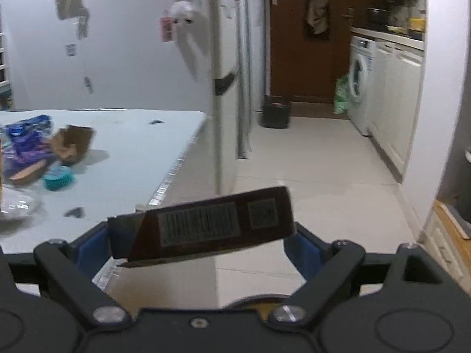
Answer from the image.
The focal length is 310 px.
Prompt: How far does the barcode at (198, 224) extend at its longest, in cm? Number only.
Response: 3.1

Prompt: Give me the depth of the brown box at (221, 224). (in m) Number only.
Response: 0.117

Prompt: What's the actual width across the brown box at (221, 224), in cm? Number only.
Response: 2.1

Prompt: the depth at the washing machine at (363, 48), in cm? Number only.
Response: 226.7

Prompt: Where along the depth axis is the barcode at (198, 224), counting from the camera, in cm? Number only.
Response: 11.8

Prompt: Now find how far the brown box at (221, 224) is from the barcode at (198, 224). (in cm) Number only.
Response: 0.9

